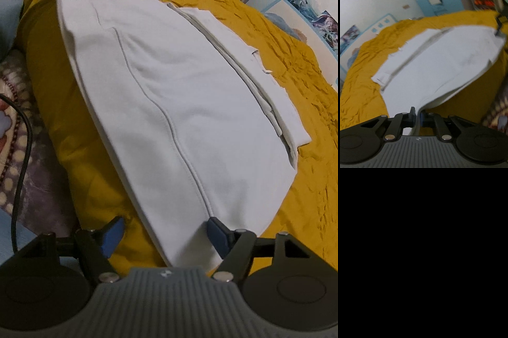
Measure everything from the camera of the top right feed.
In the comparison between the mustard-yellow bedspread at <360, 82> and the spot at pixel <416, 4>, the closer to the camera is the mustard-yellow bedspread at <360, 82>.
The spot at pixel <454, 9> and the mustard-yellow bedspread at <360, 82> sit about 202 centimetres from each other.
In this image, the depth of the spot at pixel <347, 92> is roughly 66 centimetres.
The distance separating the spot at pixel <412, 37> and the spot at pixel <416, 4> is roughly 208 centimetres.
Comparing the spot at pixel <412, 37> and the spot at pixel <434, 138>, the more distant object is the spot at pixel <412, 37>.
Between the spot at pixel <454, 9> and the spot at pixel <370, 101>, the one that comes first in depth is the spot at pixel <370, 101>.
